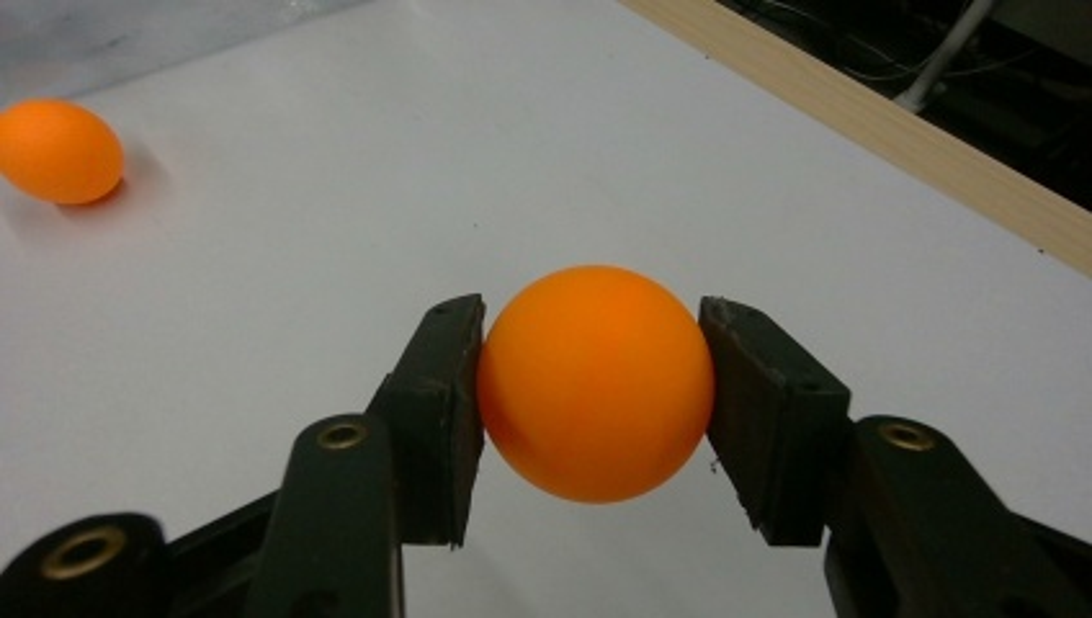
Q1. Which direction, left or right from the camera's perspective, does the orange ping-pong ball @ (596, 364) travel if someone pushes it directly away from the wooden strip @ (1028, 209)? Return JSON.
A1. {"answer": "left"}

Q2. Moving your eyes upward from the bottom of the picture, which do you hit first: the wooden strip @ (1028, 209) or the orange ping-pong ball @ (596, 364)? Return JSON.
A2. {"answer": "the orange ping-pong ball"}

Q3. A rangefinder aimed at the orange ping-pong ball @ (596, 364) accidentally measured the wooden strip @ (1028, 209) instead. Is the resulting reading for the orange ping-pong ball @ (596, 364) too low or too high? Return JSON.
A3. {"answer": "too high"}

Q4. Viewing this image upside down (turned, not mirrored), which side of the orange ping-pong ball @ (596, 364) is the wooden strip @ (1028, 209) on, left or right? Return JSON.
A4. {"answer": "left"}

